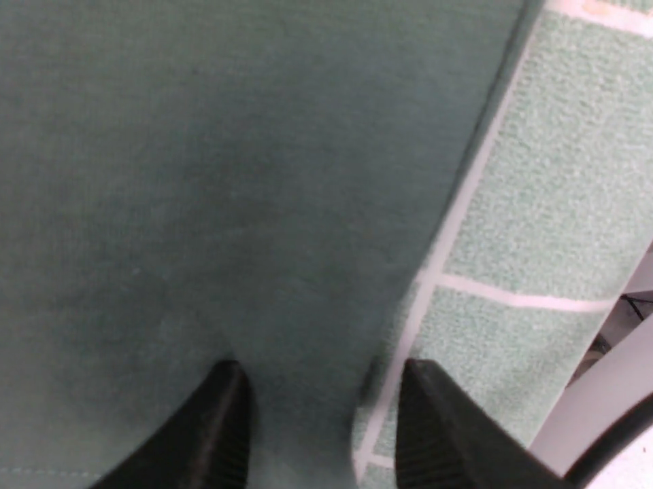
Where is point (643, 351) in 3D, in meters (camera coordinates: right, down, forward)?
(0.108, 0.037, 0.213)

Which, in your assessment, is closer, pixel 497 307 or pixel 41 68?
pixel 41 68

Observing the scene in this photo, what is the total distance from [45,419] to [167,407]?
2.2cm

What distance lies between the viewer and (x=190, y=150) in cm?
9.2

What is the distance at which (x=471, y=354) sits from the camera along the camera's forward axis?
11.8 cm

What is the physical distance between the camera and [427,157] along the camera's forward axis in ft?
0.32

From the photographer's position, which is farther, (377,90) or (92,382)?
(92,382)

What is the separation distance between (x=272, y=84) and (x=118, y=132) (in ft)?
0.08

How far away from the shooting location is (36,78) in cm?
8.4

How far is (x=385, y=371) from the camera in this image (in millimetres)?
119

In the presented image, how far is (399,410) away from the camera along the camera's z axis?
115 mm

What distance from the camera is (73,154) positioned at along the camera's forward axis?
0.09 m

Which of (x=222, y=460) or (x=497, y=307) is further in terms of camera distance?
(x=497, y=307)

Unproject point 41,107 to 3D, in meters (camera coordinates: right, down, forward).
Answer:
(-0.040, -0.019, 0.086)

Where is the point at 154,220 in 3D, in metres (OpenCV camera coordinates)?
(-0.027, -0.004, 0.097)

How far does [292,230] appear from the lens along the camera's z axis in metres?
0.10

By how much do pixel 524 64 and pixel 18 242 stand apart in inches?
3.21

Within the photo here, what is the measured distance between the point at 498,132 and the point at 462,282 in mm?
28

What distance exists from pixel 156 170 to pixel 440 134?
0.143ft

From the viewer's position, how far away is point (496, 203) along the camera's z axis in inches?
4.03
